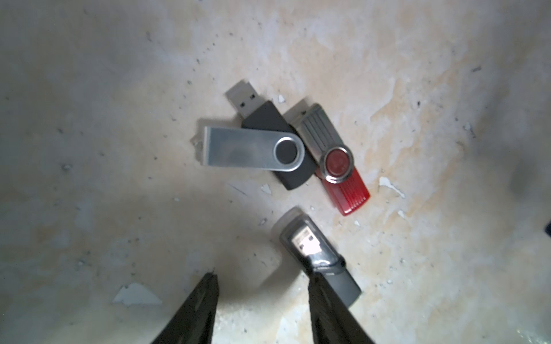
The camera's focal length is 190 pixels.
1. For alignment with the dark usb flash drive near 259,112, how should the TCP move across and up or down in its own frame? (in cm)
Left by 0.4 cm, then up by 7.1 cm
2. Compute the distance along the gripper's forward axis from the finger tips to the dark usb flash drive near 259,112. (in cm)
2.5 cm
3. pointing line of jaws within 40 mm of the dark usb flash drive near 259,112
No
